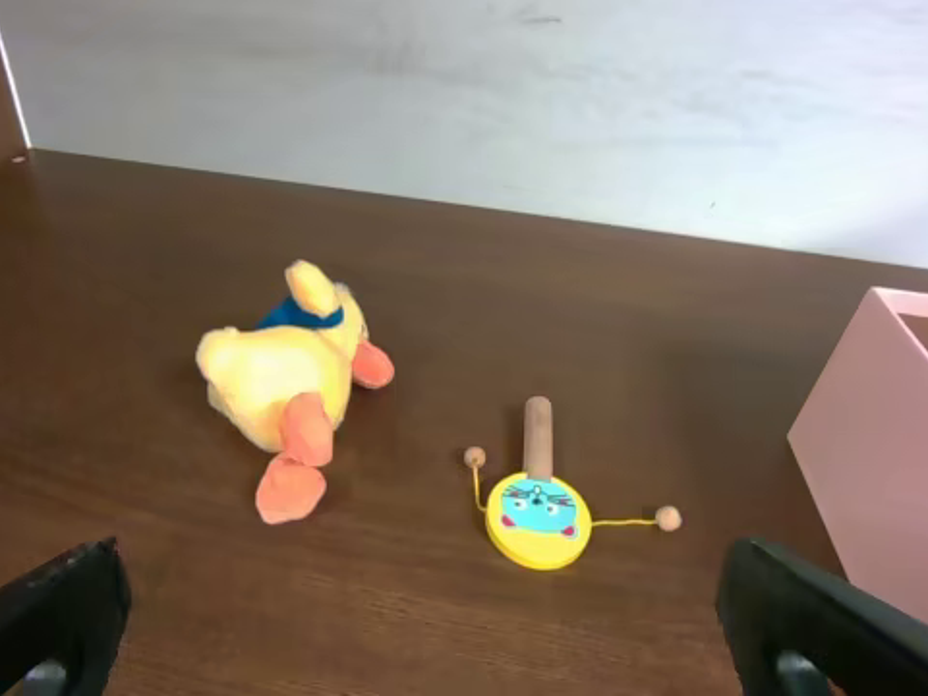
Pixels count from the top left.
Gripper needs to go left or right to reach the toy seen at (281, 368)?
left
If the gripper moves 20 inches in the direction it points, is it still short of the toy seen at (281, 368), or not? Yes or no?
No
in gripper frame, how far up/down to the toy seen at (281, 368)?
Down: 2.8 inches
